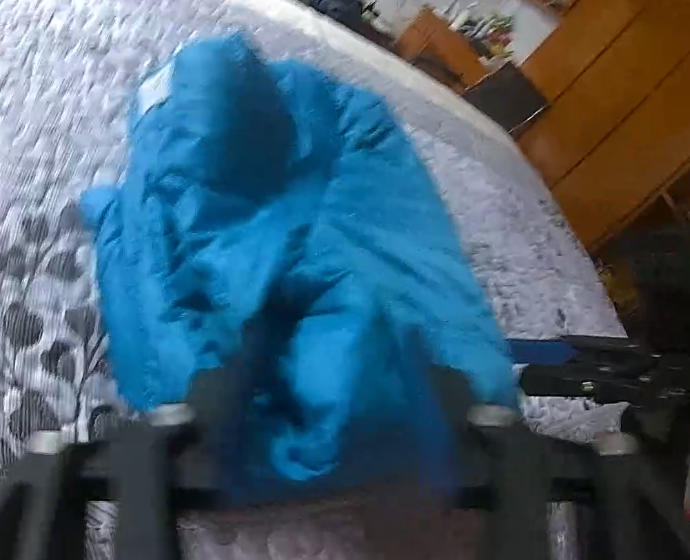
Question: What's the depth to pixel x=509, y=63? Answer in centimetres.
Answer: Its depth is about 204.4 centimetres.

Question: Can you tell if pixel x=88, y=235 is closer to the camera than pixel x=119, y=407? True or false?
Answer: false

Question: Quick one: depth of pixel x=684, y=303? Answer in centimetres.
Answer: That's 21.4 centimetres.

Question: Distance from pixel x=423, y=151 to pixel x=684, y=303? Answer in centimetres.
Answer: Around 44.1 centimetres, point to point.

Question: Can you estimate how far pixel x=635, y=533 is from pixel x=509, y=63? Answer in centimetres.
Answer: Around 251.1 centimetres, point to point.

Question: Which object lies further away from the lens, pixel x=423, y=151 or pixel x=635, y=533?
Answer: The more distant is pixel x=423, y=151.

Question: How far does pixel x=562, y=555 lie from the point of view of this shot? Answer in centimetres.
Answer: Roughly 30.9 centimetres from the viewpoint.

